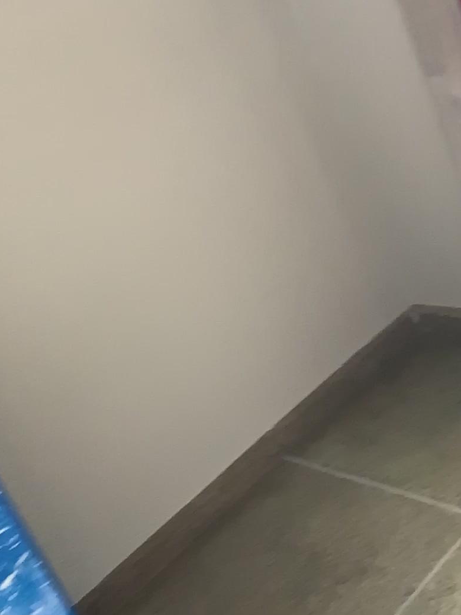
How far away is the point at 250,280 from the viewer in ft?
8.50

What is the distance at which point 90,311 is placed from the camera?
7.55 feet

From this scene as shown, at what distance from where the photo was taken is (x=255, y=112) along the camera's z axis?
256cm

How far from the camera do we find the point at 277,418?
2.67 metres

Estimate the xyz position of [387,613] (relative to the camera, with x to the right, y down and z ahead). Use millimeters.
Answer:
(316, 614, 1969)

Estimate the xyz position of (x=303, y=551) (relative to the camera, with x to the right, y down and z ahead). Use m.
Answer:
(0.17, 0.56, 2.25)

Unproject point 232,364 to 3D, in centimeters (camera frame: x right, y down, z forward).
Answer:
(1, 15, 257)

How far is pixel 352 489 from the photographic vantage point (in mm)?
2382

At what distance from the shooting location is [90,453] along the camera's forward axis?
7.63 ft

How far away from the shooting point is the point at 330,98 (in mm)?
2675

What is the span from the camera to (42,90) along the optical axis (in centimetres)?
218

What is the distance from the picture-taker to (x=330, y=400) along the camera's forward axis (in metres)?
2.75

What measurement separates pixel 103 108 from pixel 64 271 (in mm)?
412
